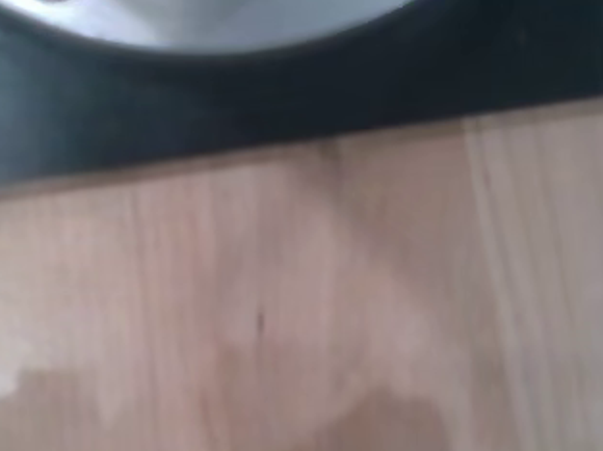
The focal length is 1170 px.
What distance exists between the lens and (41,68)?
0.16 m

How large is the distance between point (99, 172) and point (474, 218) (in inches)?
2.23

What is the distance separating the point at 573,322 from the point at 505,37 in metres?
0.04

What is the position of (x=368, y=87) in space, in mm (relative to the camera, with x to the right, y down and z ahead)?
(9, -19, 160)

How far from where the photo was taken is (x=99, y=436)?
0.17m

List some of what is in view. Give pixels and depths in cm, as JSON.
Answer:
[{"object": "counter", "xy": [328, 334], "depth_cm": 17.7}]

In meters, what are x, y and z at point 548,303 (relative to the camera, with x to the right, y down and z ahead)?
(0.037, 0.012, 0.178)

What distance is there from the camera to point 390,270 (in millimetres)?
177

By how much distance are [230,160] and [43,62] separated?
0.03 metres

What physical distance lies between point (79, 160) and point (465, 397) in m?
0.07

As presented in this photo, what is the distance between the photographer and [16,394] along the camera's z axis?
0.17m

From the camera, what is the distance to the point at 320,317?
177mm

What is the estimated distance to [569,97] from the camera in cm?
17.5

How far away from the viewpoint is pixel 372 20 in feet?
0.52

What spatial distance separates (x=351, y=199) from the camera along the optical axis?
0.18m
